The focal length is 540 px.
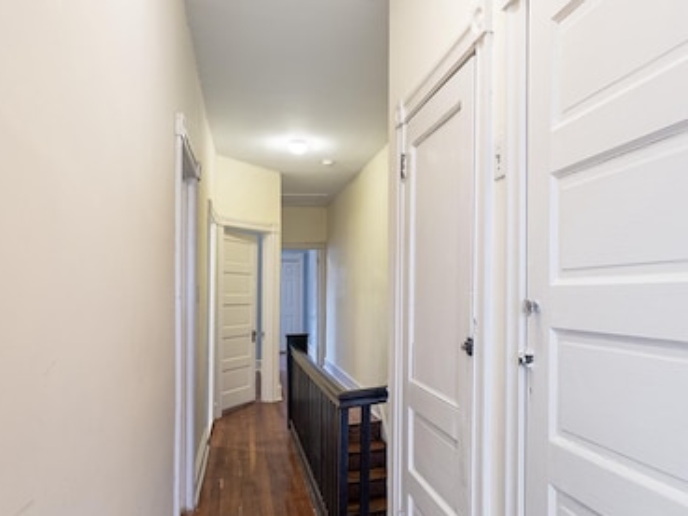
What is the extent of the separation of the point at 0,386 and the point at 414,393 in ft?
5.03

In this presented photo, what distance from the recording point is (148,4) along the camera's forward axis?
1871mm

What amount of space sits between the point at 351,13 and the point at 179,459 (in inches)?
97.5

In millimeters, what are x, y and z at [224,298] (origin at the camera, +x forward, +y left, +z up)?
(5605, 1124, -417)

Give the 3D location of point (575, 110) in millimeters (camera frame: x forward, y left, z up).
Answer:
(1072, -484, 307)

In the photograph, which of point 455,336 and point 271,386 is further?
point 271,386

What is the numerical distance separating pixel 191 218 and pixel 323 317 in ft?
17.8

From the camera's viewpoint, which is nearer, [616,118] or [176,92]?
[616,118]

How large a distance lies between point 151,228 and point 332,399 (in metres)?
1.16

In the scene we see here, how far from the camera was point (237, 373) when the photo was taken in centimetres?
589

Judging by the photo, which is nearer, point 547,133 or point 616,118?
point 616,118

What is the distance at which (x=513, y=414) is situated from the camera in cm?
128

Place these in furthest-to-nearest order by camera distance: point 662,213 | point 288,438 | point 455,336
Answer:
point 288,438 > point 455,336 > point 662,213

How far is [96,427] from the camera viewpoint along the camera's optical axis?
1244 mm

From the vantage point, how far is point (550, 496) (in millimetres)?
1115

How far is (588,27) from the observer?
104 cm

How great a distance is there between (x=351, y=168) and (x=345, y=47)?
2.88 metres

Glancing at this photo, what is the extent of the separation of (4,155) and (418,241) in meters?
1.52

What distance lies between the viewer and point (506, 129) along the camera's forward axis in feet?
4.43

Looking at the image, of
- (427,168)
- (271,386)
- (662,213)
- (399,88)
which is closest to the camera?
(662,213)

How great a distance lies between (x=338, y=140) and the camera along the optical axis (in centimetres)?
494

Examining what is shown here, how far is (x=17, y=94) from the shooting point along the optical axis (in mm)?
861

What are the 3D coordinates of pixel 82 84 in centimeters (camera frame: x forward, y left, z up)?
(118, 50, 34)
